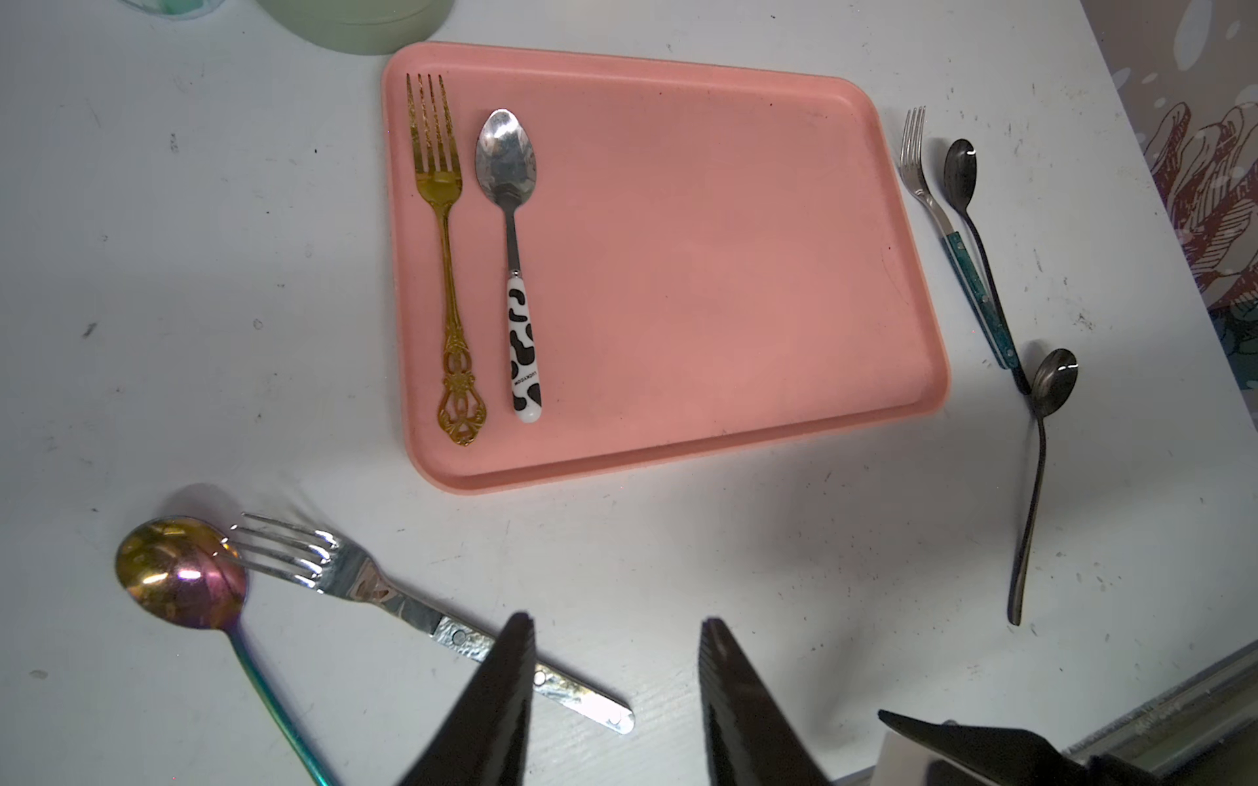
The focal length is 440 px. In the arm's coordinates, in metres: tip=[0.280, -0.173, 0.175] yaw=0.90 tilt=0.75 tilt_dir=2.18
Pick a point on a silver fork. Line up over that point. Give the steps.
Silver fork: pixel (329, 563)
Spot straight below the gripper: (546, 552)
Gap right in the picture ~ -0.108 m
Gap up in the picture ~ -0.003 m
Picture right, in the arm's axes = (cos(yaw), sin(yaw)) = (cos(0.90), sin(0.90)) = (0.622, 0.783)
Picture up, in the arm's axes = (-sin(yaw), cos(yaw)) = (-0.783, 0.622)
Move = gap right * picture right + gap up * picture up = -0.108 * (0.622, 0.783) + (-0.003) * (-0.783, 0.622) = (-0.065, -0.086) m
Target = tip + move = (0.280, -0.173) + (-0.065, -0.086) = (0.215, -0.259) m
Length of the move = sqrt((-0.065)**2 + (-0.086)**2) = 0.108 m
Lined up before moving (within 0.02 m)? 0.108 >= 0.02, so no
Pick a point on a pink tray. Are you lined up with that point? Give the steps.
Pink tray: pixel (731, 299)
Spot straight below the gripper: (546, 552)
Gap right in the picture ~ 0.123 m
Gap up in the picture ~ 0.155 m
Picture right, in the arm's axes = (cos(yaw), sin(yaw)) = (cos(0.90), sin(0.90)) = (0.622, 0.783)
Picture up, in the arm's axes = (-sin(yaw), cos(yaw)) = (-0.783, 0.622)
Move = gap right * picture right + gap up * picture up = 0.123 * (0.622, 0.783) + 0.155 * (-0.783, 0.622) = (-0.045, 0.193) m
Target = tip + move = (0.280, -0.173) + (-0.045, 0.193) = (0.235, 0.020) m
Length of the move = sqrt((-0.045)**2 + 0.193**2) = 0.198 m
Lined up (within 0.02 m)? 0.198 >= 0.02, so no
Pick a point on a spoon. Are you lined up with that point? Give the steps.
Spoon: pixel (172, 568)
Spot straight below the gripper: (546, 552)
Gap right in the picture ~ -0.161 m
Gap up in the picture ~ 0.000 m
Picture right, in the arm's axes = (cos(yaw), sin(yaw)) = (cos(0.90), sin(0.90)) = (0.622, 0.783)
Picture up, in the arm's axes = (-sin(yaw), cos(yaw)) = (-0.783, 0.622)
Move = gap right * picture right + gap up * picture up = -0.161 * (0.622, 0.783) + 0.000 * (-0.783, 0.622) = (-0.100, -0.126) m
Target = tip + move = (0.280, -0.173) + (-0.100, -0.126) = (0.180, -0.299) m
Length of the move = sqrt((-0.100)**2 + (-0.126)**2) = 0.161 m
Lined up (within 0.02 m)? 0.161 >= 0.02, so no
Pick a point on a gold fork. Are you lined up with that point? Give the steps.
Gold fork: pixel (439, 178)
Spot straight below the gripper: (546, 552)
Gap right in the picture ~ -0.074 m
Gap up in the picture ~ 0.208 m
Picture right, in the arm's axes = (cos(yaw), sin(yaw)) = (cos(0.90), sin(0.90)) = (0.622, 0.783)
Picture up, in the arm's axes = (-sin(yaw), cos(yaw)) = (-0.783, 0.622)
Move = gap right * picture right + gap up * picture up = -0.074 * (0.622, 0.783) + 0.208 * (-0.783, 0.622) = (-0.209, 0.071) m
Target = tip + move = (0.280, -0.173) + (-0.209, 0.071) = (0.071, -0.102) m
Length of the move = sqrt((-0.209)**2 + 0.071**2) = 0.221 m
Lined up (within 0.02 m)? 0.221 >= 0.02, so no
